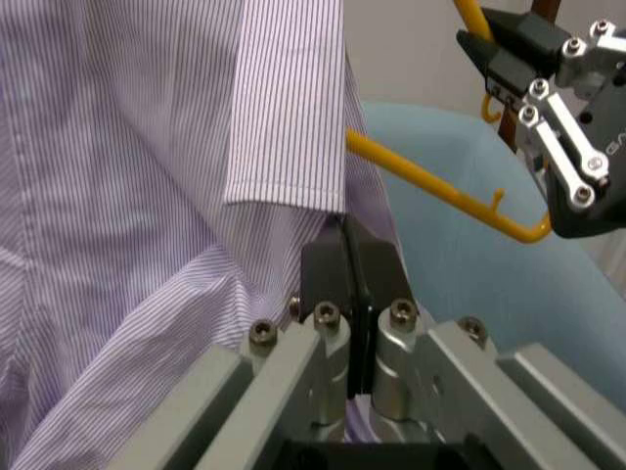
What's the range from the camera to pixel x=615, y=371? Measure in centimeters. No need to be exact. Number only. Answer: 44
Need depth of pixel x=435, y=158 from the camera. Measure in centimeters. No need to be exact. Number only. Answer: 67
Work out how far pixel x=452, y=165 is from the camera's viewpoint. Measure in centimeters. No need to be exact. Number only. Answer: 68
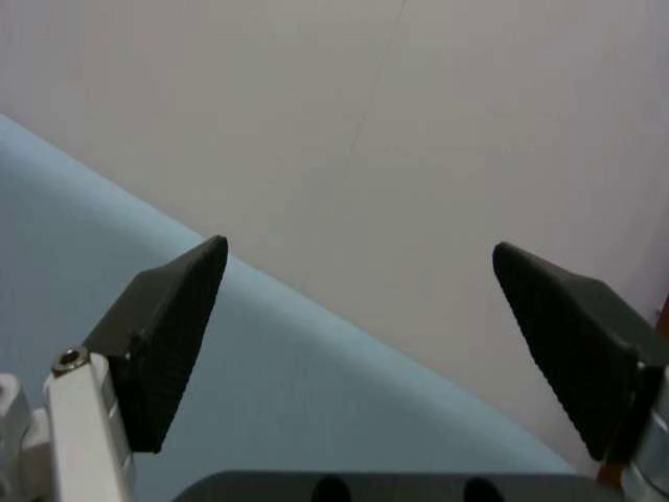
What's the range from the camera to pixel x=407, y=213? Measure in centimeters. No need to be exact. Number only. Answer: 67
Need depth of pixel x=326, y=145 from the camera. Measure in centimeters. No need to be exact. Number only. Answer: 64
Work out how far pixel x=316, y=244 is from the camera's viewpoint. Measure in centimeters. No need to be exact. Number only. Answer: 66
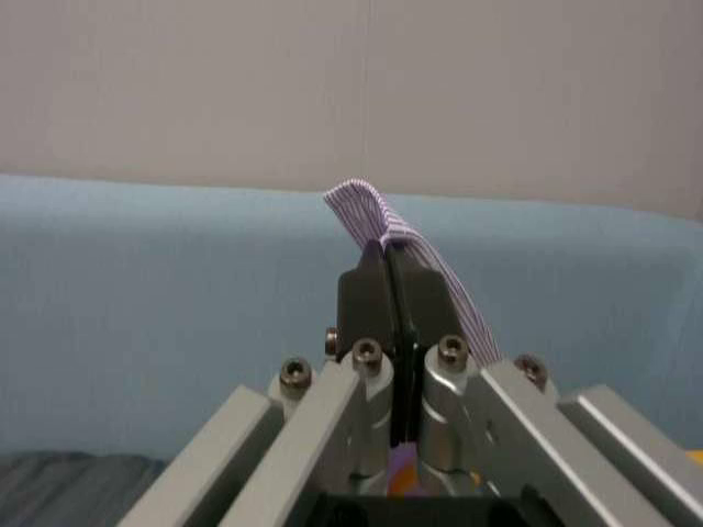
What's the range from the camera to pixel x=534, y=284? Measure in centimeters. No need to be exact. Number only. Answer: 61
Need depth of pixel x=557, y=290 from the camera. Measure in centimeters. No need to be exact. Number only. Answer: 61
Work out how far pixel x=180, y=404 is from the camera's viewpoint. Measure in centimeters. No need to be exact. Number only. Answer: 64
